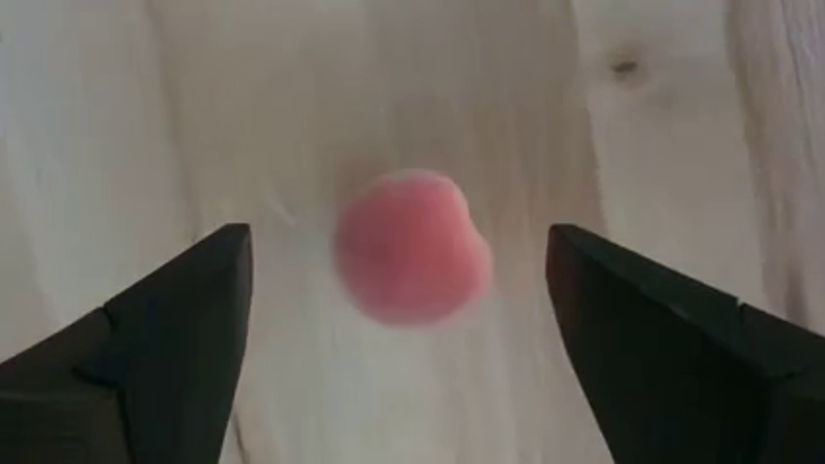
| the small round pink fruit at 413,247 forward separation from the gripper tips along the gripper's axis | 21 mm |
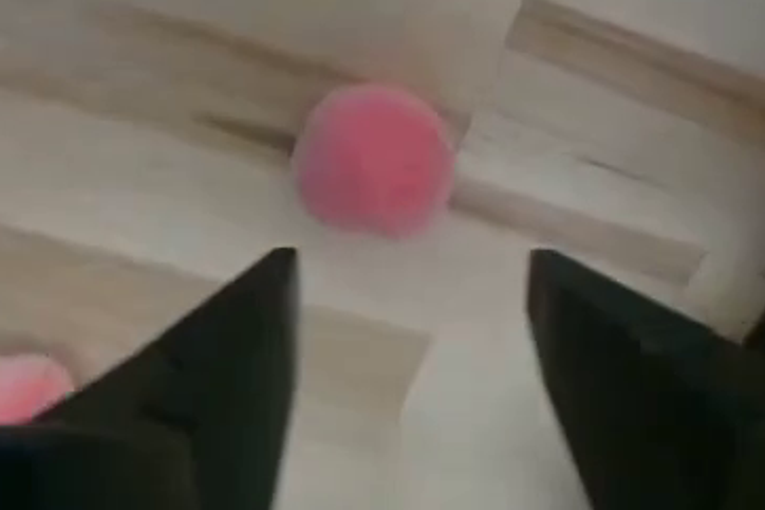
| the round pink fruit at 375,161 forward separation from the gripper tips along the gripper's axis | 27 mm |
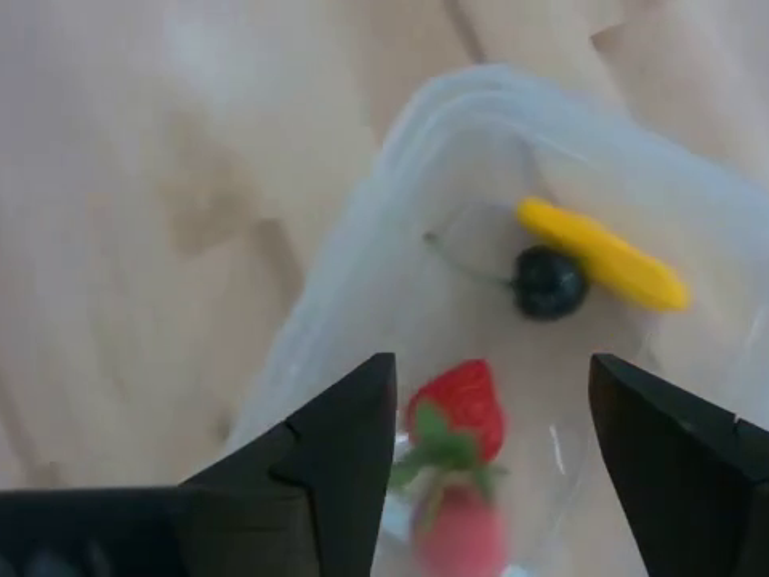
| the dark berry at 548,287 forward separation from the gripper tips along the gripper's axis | 57 mm |
